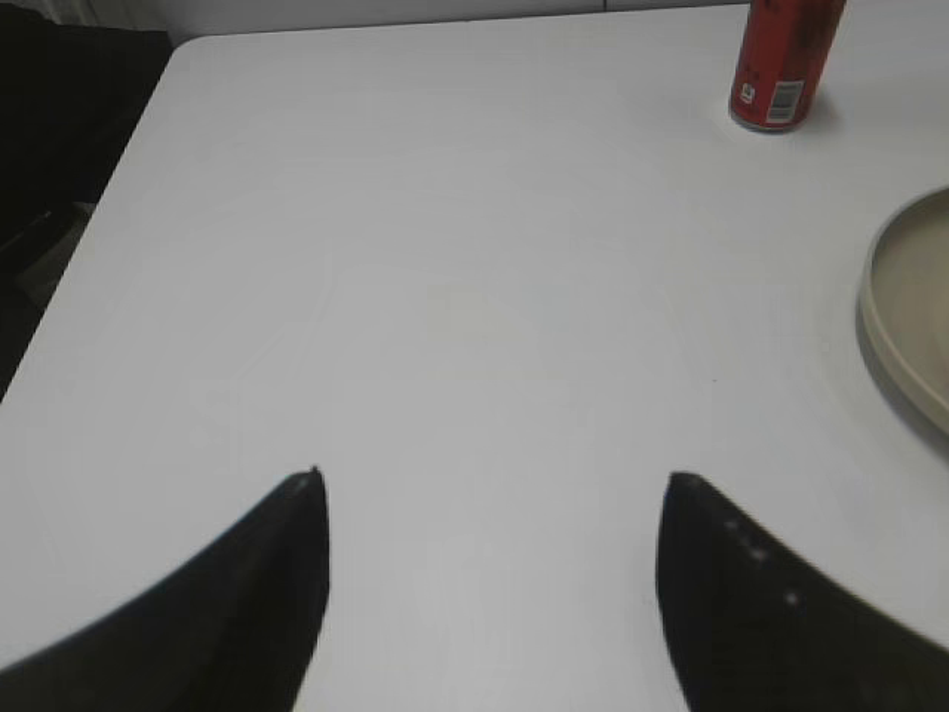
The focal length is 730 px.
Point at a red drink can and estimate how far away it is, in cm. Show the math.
Pixel: (782, 63)
Endpoints: (741, 52), (822, 71)
Span in the image = √((822 - 741)² + (71 - 52)²) = 83 px
Real span ≈ 5.5 cm
Distance from the camera = focal length × real span / span in the image = 730 × 5.5 / 83 = 48.4 cm
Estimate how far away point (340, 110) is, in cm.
58.3
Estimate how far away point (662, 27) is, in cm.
63.6
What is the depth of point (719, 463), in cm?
36.6
